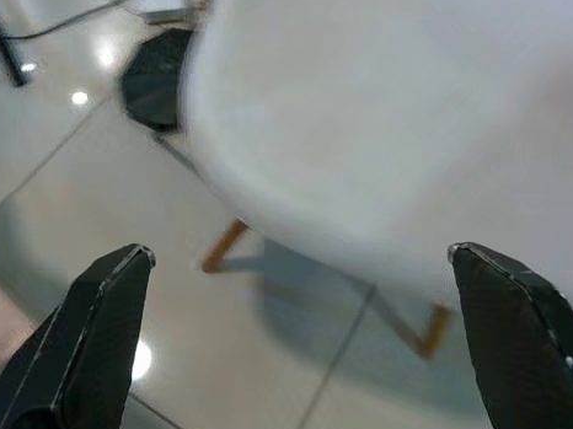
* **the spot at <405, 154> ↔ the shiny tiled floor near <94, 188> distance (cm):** 62.6
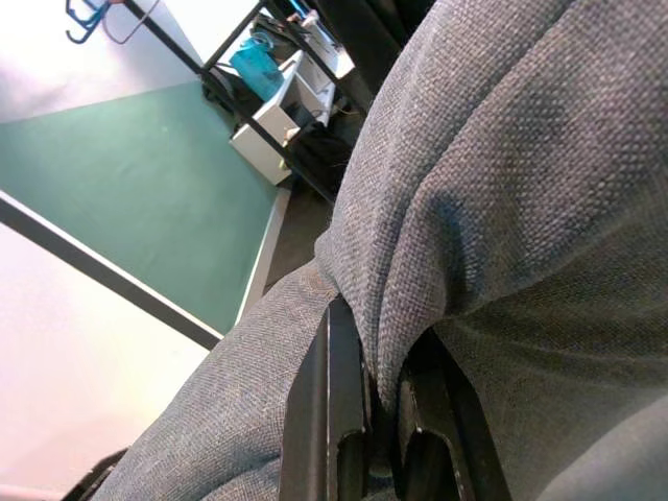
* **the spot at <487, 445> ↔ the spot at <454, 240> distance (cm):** 3.2
